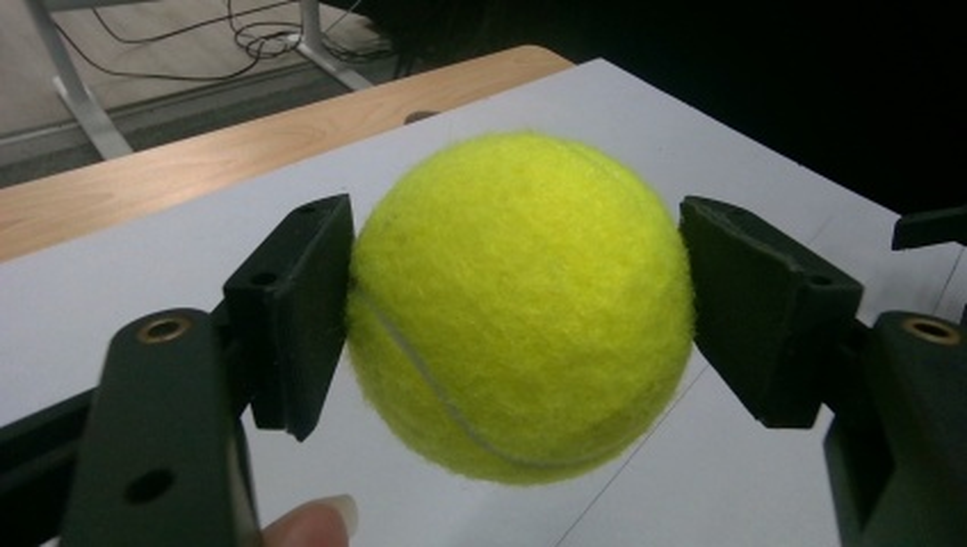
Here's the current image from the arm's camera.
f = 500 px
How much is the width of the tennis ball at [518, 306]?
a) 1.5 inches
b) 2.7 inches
b
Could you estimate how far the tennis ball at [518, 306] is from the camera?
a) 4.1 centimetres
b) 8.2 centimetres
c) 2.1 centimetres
b
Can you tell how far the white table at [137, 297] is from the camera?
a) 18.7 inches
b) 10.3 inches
b
